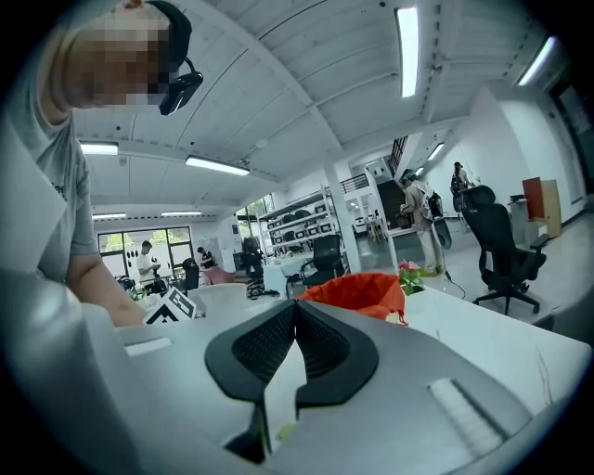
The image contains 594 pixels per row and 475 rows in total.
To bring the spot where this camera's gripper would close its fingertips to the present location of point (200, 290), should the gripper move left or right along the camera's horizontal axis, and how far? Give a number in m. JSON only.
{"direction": "left", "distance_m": 0.598}

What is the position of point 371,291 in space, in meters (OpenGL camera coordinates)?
(0.156, -0.128, -0.263)

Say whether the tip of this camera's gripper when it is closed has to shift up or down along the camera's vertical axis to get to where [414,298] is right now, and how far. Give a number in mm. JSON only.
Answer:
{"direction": "down", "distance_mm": 143}

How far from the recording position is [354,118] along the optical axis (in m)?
2.038

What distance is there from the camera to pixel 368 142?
101.50 inches

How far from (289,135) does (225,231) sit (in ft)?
14.092

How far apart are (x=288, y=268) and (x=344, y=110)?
2.878 meters

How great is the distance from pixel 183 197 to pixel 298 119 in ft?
11.546

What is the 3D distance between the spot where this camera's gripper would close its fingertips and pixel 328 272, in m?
2.047

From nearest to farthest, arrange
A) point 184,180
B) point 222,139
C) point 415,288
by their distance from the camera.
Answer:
point 415,288
point 222,139
point 184,180

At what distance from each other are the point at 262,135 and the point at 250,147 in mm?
370

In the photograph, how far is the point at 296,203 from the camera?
3150 millimetres

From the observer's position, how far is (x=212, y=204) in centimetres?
388.8

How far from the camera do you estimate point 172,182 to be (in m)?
2.380

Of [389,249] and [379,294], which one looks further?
[389,249]

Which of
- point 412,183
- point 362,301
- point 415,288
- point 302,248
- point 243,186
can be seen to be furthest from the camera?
point 302,248

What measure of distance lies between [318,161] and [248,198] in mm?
2631

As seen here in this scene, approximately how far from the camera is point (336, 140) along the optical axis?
7.906 feet

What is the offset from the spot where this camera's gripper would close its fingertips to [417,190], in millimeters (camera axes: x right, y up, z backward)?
(1694, 630, -1481)

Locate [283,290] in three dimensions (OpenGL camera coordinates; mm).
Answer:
(-244, -998, -2226)

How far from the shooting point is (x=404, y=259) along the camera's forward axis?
254.1 centimetres

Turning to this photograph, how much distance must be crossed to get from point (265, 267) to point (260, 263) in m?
1.001

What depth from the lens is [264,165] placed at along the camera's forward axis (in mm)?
3090

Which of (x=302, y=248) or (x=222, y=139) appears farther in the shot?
(x=302, y=248)

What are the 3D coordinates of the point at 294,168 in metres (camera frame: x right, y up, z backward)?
(-0.092, 1.698, -3.579)

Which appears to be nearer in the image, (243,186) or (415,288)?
(415,288)

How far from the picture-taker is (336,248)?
80.00 inches
